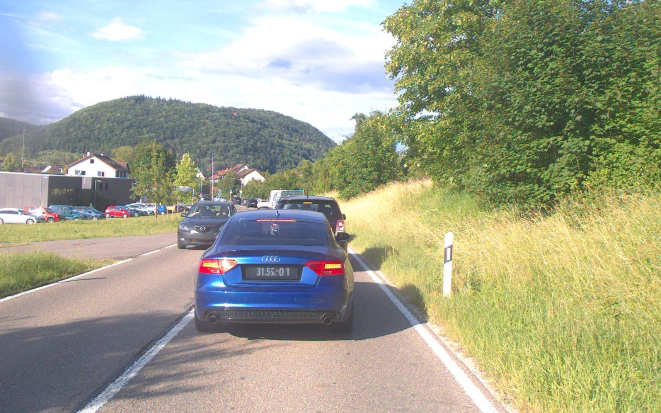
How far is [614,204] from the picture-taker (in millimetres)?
12145

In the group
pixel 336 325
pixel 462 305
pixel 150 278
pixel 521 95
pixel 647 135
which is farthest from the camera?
pixel 521 95

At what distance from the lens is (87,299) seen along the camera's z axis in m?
9.46

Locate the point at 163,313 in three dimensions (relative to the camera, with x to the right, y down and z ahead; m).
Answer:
(-2.22, 1.36, 8.35)

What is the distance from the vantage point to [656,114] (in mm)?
15135

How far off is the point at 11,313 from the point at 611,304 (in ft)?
24.4

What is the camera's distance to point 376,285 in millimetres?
11572

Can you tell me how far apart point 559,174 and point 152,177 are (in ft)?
152

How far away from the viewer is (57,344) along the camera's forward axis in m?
6.50

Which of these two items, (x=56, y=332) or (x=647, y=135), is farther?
(x=647, y=135)

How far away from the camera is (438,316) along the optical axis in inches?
327

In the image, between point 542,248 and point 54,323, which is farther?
point 542,248

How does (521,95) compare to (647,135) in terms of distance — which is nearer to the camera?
(647,135)

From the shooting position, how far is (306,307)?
6.35 metres

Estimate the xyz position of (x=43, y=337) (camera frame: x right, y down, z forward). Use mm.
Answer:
(-3106, 1353, 6774)

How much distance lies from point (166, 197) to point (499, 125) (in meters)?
54.0

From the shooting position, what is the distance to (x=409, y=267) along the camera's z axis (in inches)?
517

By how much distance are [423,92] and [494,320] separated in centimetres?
2040

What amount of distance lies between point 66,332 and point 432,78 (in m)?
22.7

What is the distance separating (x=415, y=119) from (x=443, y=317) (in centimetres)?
2010

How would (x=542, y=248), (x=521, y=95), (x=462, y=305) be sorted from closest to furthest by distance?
(x=462, y=305) → (x=542, y=248) → (x=521, y=95)

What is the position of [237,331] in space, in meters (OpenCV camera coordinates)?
(-1.02, 1.31, 6.92)

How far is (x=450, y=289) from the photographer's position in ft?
32.5
